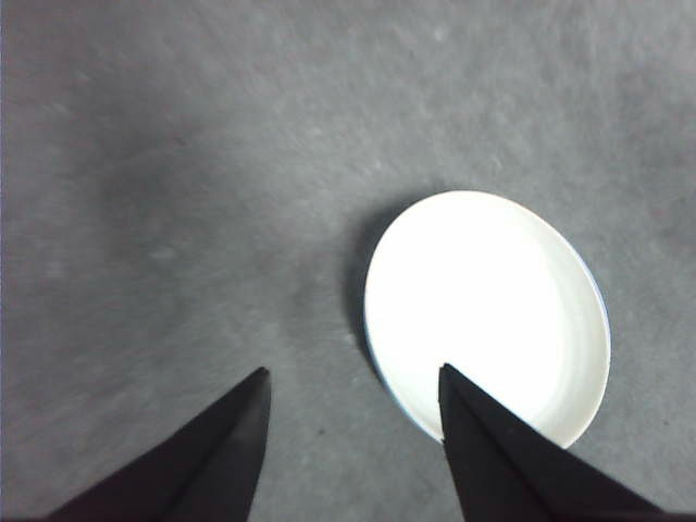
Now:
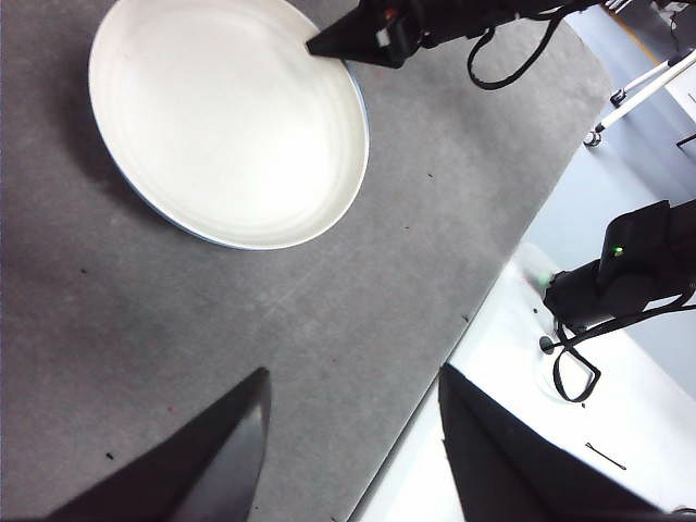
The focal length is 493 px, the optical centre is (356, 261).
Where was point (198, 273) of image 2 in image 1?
[424, 450]
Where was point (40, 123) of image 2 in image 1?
[310, 268]
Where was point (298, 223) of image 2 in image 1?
[539, 407]
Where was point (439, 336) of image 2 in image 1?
out of view
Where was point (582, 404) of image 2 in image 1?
out of view
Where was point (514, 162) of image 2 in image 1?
out of view
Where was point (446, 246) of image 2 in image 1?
out of view
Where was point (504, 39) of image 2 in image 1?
out of view
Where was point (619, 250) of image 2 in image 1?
out of view
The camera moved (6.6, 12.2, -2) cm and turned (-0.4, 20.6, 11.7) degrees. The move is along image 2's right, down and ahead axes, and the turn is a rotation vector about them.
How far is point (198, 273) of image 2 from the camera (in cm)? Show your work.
Same point in image 1: (424, 450)
Lens distortion: small
With the camera's turn undone = (424, 450) rotated by (0.4, -20.6, -11.7) degrees = (283, 447)
Parallax in y = 447 - 273 = 174 px
Pixels from centre = 447 - 261 = 186 px
Depth = (focal length × move down - pixels from centre × move ahead) / parallax = (493 × 12.2 - 186 × (-2)) / 174 = (6014.6 - (-372)) / 174 = 6386.6 / 174 = 36.7 cm
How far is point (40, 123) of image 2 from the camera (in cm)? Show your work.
Same point in image 1: (310, 268)
Lens distortion: small
With the camera's turn undone = (310, 268) rotated by (0.4, -20.6, -11.7) degrees = (120, 295)
Parallax in y = 295 - 123 = 172 px
Pixels from centre = 295 - 261 = 34 px
Depth = (focal length × move down - pixels from centre × move ahead) / parallax = (493 × 12.2 - 34 × (-2)) / 172 = (6014.6 - (-68)) / 172 = 6082.6 / 172 = 35.4 cm
